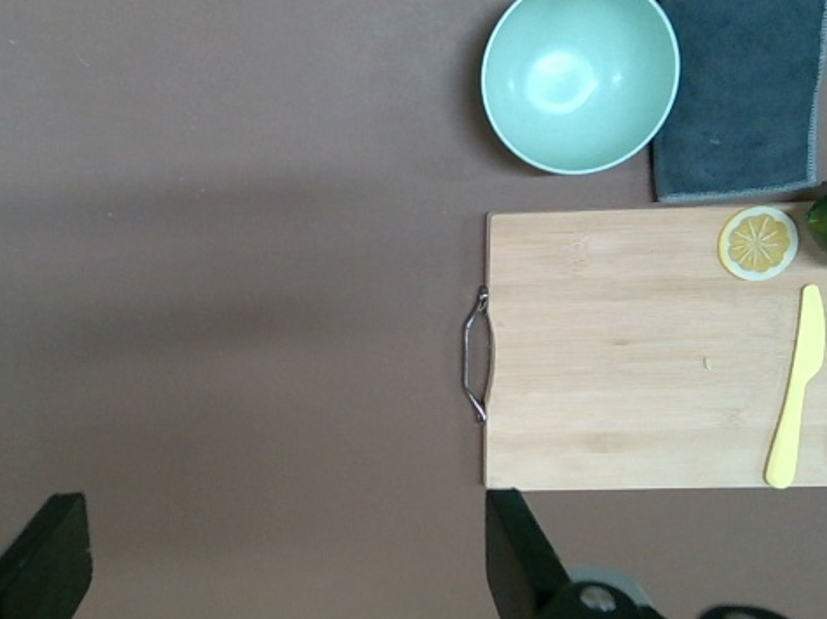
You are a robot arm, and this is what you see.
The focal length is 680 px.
The physical width of the lemon slice at 758,243 comes out to six centimetres.
